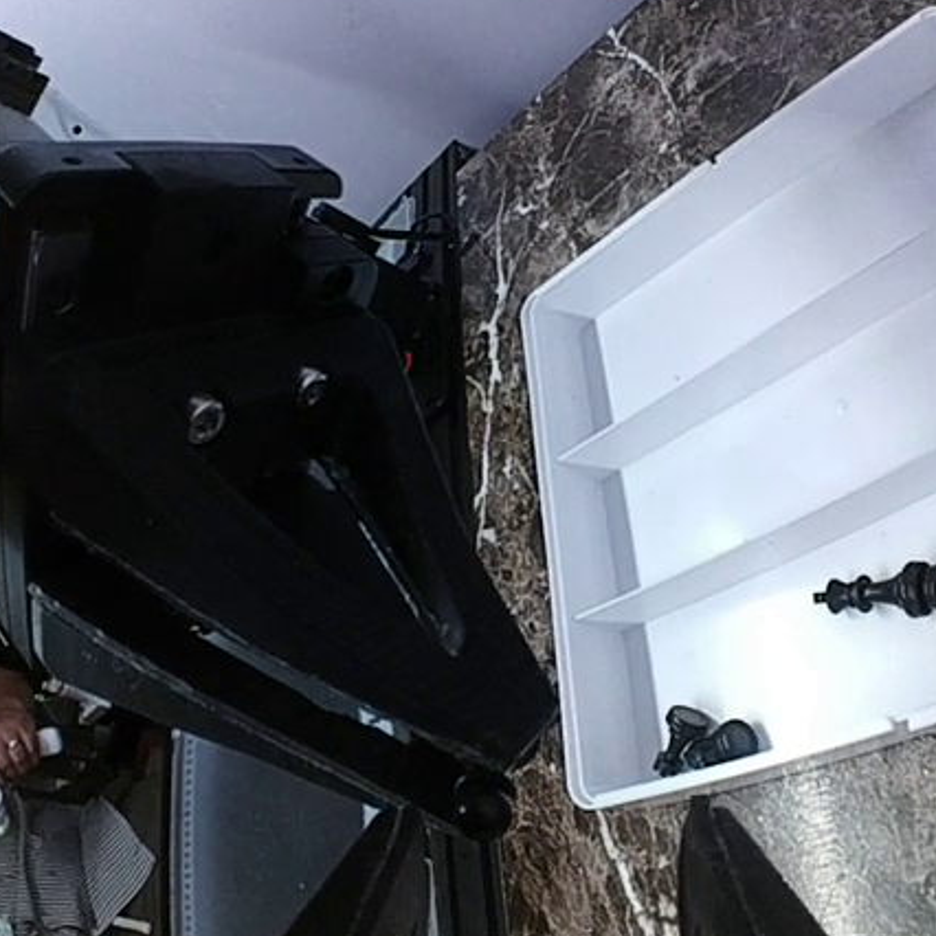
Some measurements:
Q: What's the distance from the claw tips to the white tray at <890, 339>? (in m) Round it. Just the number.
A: 0.25
